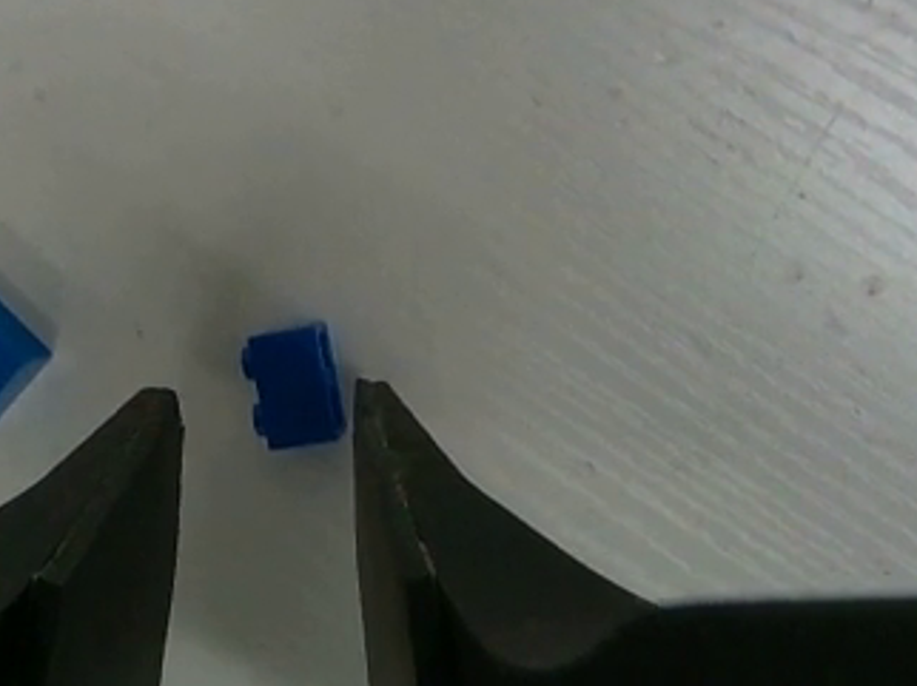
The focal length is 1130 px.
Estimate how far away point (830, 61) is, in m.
0.14
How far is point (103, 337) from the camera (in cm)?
16.3
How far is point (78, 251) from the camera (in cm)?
16.3
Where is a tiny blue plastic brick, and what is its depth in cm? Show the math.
Location: (289, 362)
Edge pixels: (282, 332), (305, 446)
Apparent size = sqrt((305 - 282)**2 + (446 - 332)**2) = 116 px
Actual size ~ 1.6 cm
Distance = focal length * actual size / apparent size = 1130 * 1.6 / 116 = 15.6 cm
